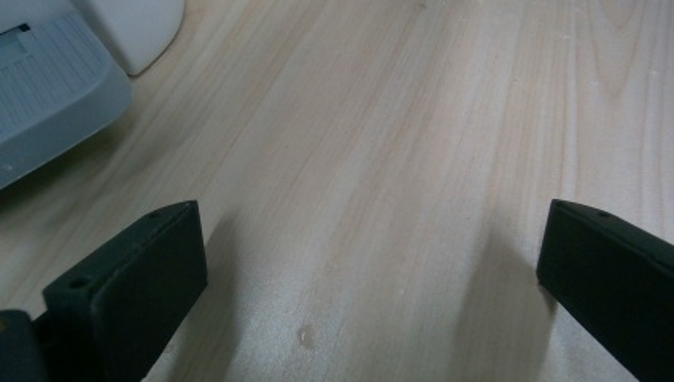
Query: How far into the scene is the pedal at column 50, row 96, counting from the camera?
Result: The pedal at column 50, row 96 sits 84 mm from the camera.
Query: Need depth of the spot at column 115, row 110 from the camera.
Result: From the lens, the spot at column 115, row 110 is about 92 mm away.
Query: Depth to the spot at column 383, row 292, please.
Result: The photo places the spot at column 383, row 292 at a depth of 96 mm.
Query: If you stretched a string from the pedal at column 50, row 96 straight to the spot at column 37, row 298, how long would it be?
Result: Going straight from the pedal at column 50, row 96 to the spot at column 37, row 298 covers 55 mm.
